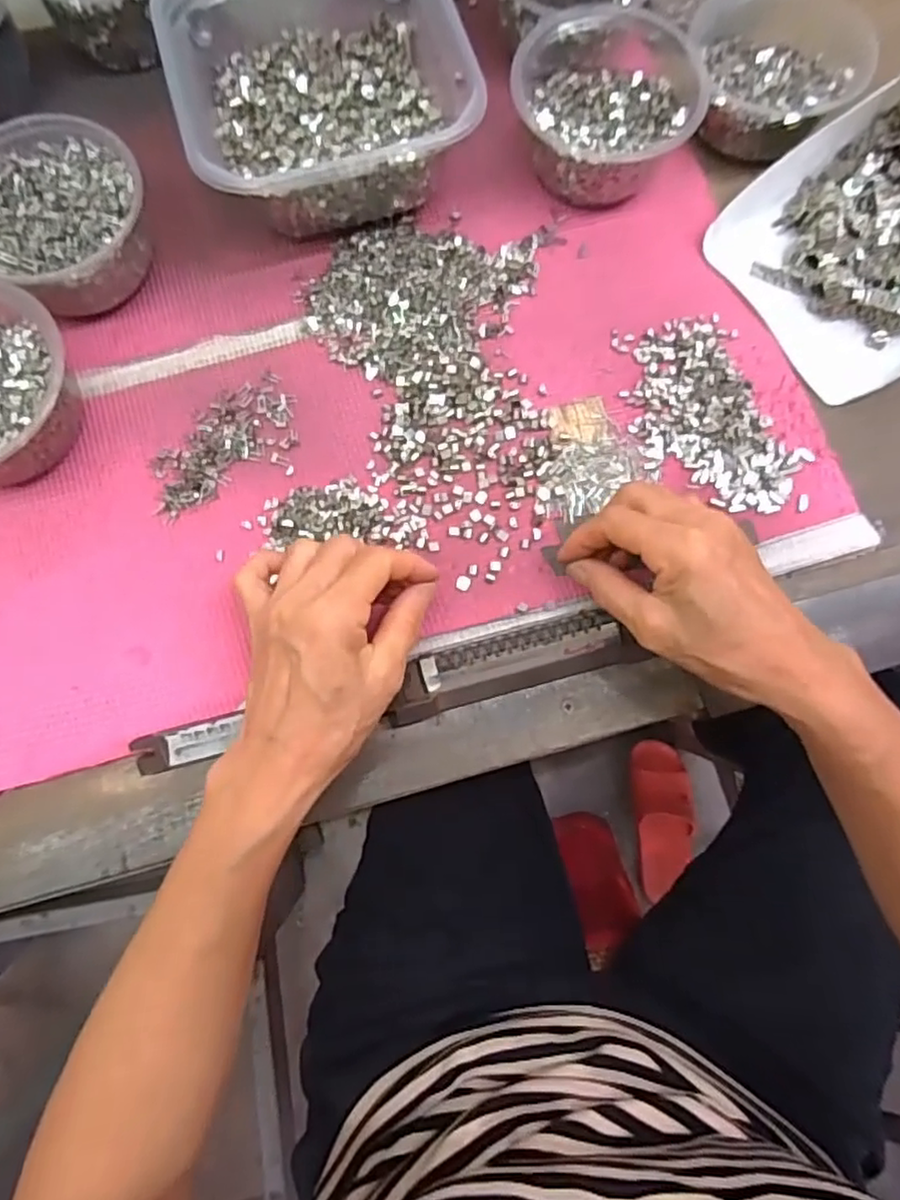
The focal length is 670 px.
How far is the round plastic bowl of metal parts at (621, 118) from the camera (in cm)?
43.2
